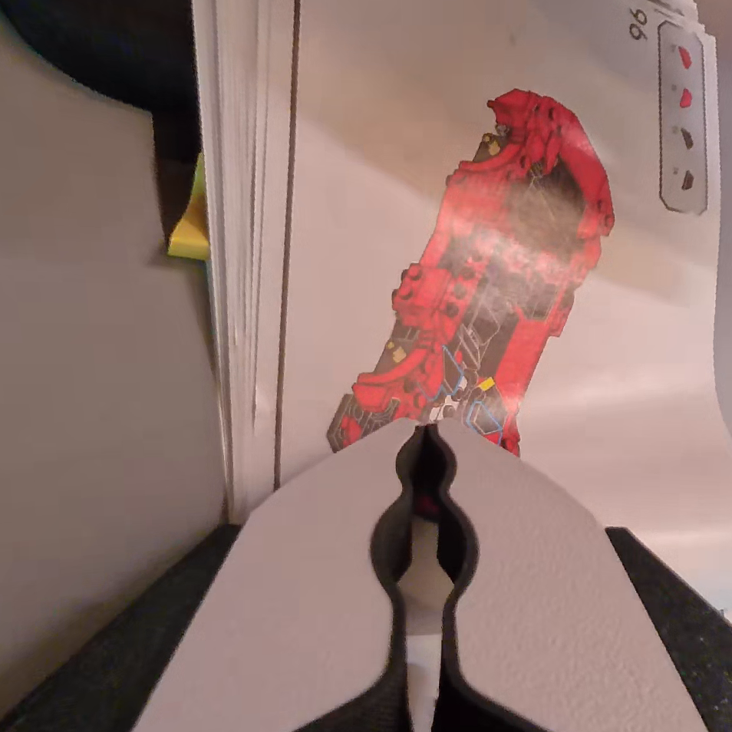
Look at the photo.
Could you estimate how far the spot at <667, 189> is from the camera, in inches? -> The spot at <667, 189> sits 7.0in from the camera.
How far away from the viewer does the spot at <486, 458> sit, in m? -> Measured from the camera, the spot at <486, 458> is 0.107m away.
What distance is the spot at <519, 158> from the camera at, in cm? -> Looking through the camera, the spot at <519, 158> is about 16.4cm away.
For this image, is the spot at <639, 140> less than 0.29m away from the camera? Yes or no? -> yes
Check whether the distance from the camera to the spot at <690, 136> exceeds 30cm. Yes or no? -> no
